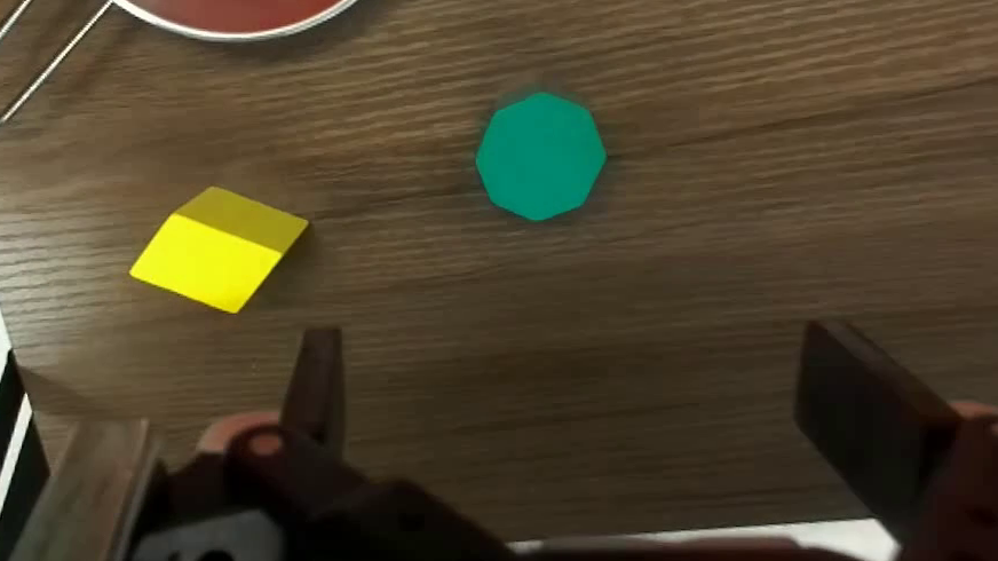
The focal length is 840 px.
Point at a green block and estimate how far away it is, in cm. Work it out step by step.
Location: (539, 158)
Opposite edges: (512, 211), (568, 100)
Apparent size = √((568 - 512)² + (211 - 100)²) = 124 px
Physical size ≈ 4.0 cm
Distance = focal length · physical size / apparent size = 840 · 4.0 / 124 = 27.1 cm
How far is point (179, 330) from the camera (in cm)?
34.4
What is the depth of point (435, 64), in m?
0.301
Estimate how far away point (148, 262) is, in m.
0.289
